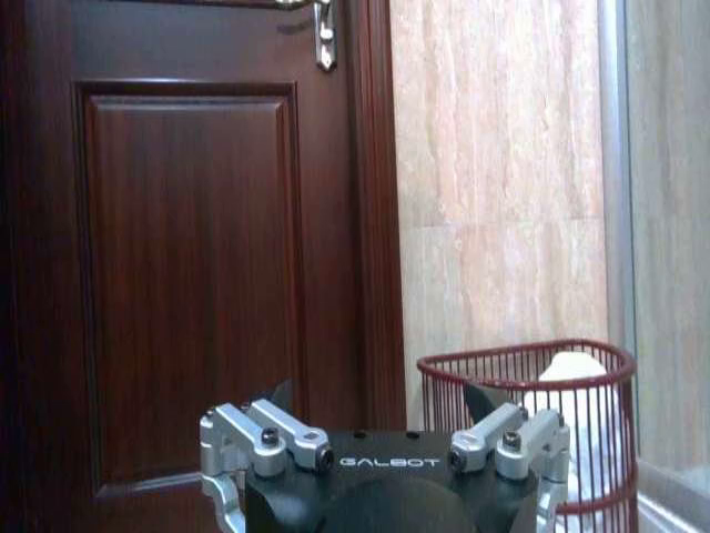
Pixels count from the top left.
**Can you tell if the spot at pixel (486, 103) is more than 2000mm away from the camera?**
no

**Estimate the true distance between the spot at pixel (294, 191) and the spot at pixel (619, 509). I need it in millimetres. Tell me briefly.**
Somewhere around 710mm.

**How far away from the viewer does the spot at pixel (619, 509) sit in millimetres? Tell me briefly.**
545mm.

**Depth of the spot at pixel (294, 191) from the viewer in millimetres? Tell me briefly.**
Maybe 787mm.

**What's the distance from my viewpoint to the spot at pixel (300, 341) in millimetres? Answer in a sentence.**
I'd estimate 790mm.

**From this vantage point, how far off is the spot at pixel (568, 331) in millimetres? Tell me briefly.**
782mm from the camera.

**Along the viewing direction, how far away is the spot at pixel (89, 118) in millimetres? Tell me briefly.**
711mm.

